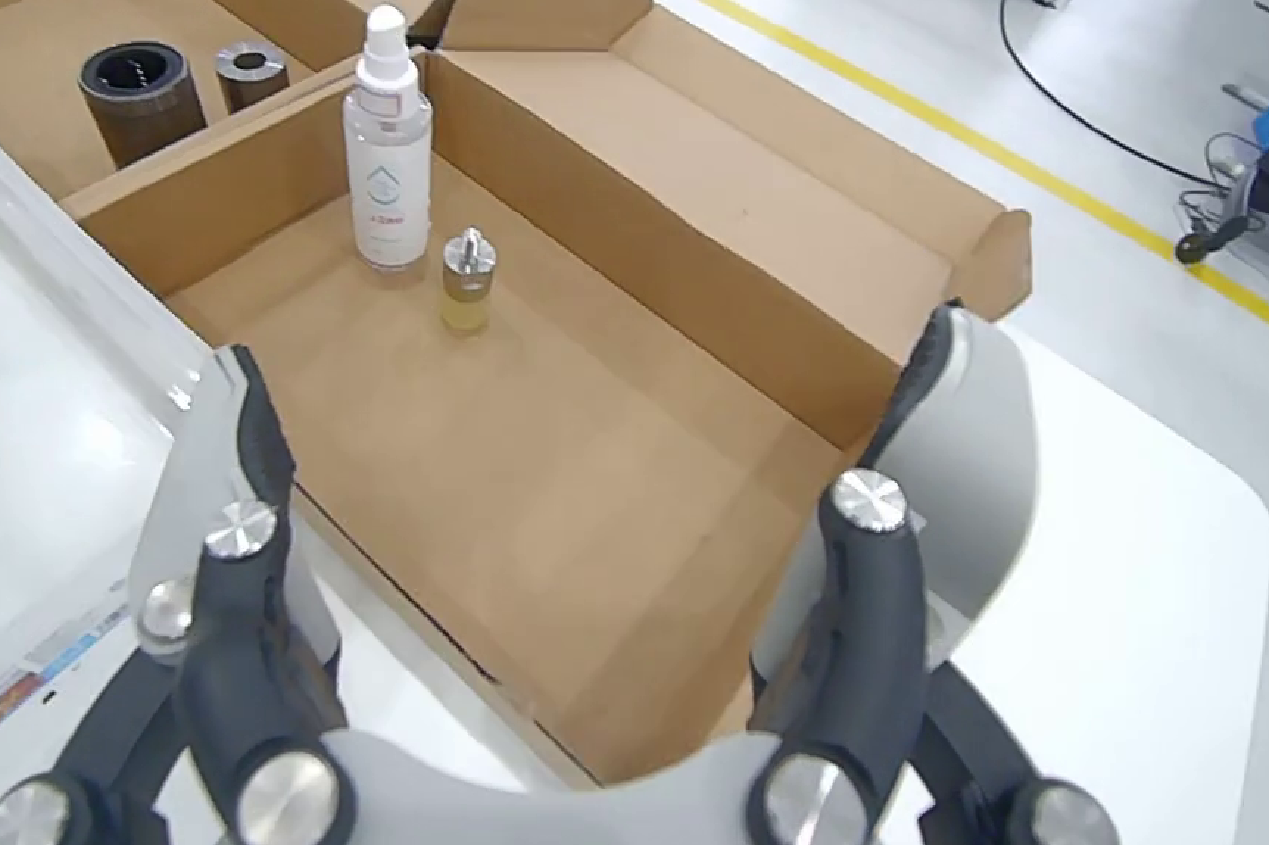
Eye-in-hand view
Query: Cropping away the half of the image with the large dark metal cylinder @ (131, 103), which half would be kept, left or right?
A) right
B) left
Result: A) right
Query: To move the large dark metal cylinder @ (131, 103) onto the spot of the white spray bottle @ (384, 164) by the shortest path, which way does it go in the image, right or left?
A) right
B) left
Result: A) right
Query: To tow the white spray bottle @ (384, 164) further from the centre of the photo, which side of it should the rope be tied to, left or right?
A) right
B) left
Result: B) left
